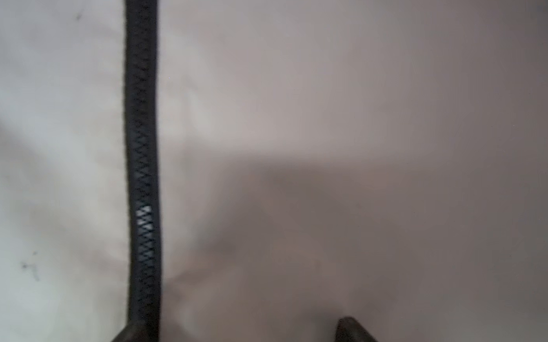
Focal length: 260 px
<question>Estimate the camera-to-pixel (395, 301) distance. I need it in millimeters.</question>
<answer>99</answer>
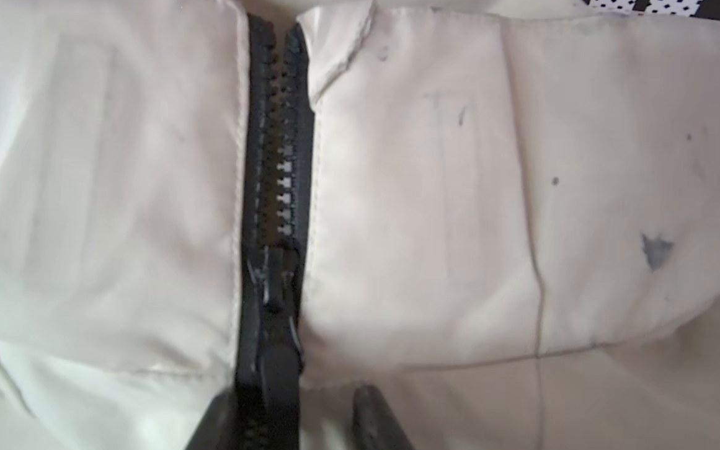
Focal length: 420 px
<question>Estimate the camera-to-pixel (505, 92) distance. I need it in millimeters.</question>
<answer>120</answer>
